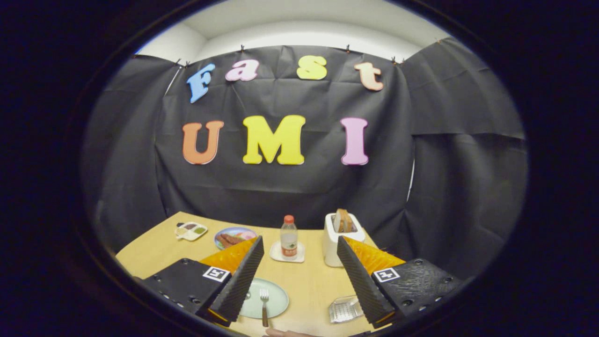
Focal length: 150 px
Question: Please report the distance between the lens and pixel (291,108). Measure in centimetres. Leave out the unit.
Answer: 78.2

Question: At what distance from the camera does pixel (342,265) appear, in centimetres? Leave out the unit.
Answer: 41.8

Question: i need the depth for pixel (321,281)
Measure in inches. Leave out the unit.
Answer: 14.1

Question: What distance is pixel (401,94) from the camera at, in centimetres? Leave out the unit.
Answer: 74.0

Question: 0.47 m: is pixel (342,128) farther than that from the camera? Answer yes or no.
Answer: Yes.

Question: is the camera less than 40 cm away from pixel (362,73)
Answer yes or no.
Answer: No.

